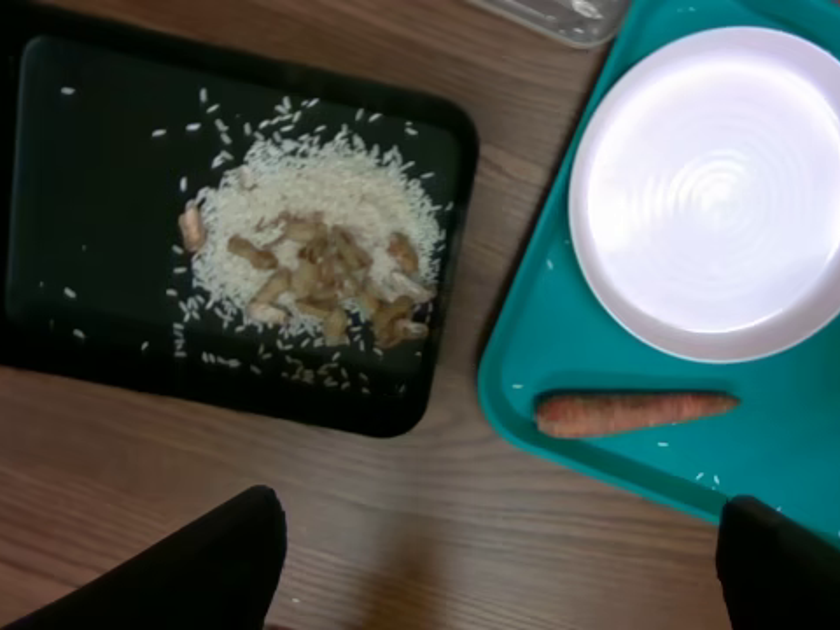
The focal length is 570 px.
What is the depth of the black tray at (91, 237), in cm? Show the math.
True size ≈ 20.2 cm
Opposite edges: (150, 390), (217, 49)
Size in the image = √((217 − 150)² + (390 − 49)²) = 348 px
Depth = focal length × true size ÷ size in the image = 570 × 20.2 ÷ 348 = 33.1 cm
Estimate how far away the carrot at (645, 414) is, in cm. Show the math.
True size ≈ 11.7 cm
Opposite edges: (536, 416), (721, 413)
Size in the image = √((721 − 536)² + (416 − 413)²) = 185 px
Depth = focal length × true size ÷ size in the image = 570 × 11.7 ÷ 185 = 36.0 cm
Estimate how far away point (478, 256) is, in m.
0.342
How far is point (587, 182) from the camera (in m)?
0.323
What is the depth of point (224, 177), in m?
0.322
